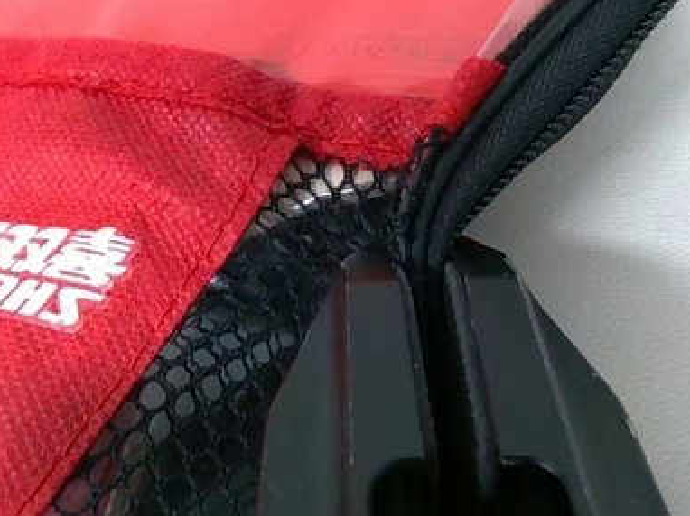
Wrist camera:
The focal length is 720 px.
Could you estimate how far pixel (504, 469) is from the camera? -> It's 0.062 metres away.
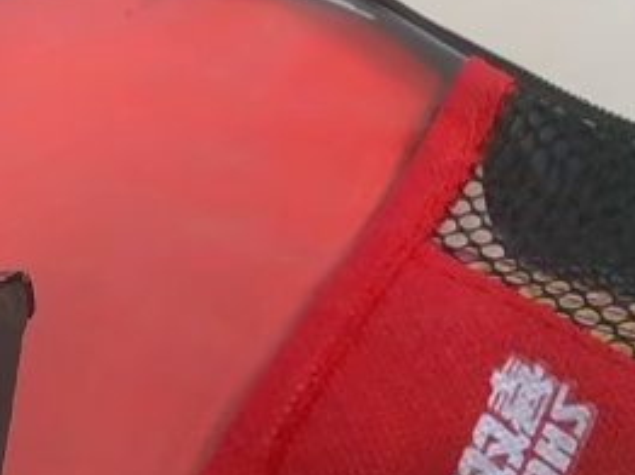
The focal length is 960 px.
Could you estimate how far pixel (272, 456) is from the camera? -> It's 0.134 metres away.
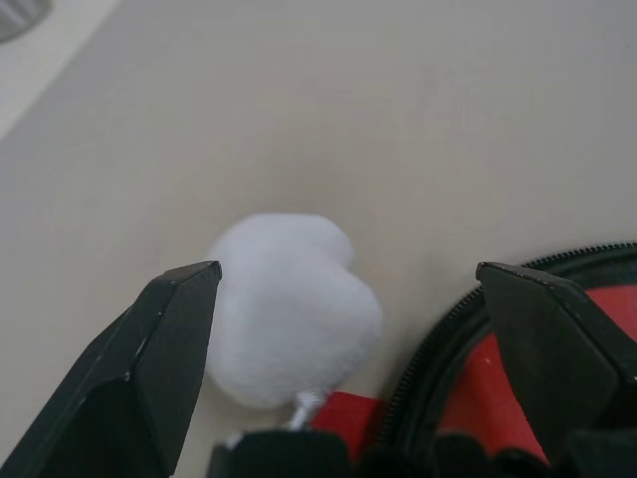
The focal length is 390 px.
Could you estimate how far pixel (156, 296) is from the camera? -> It's 0.072 metres away.
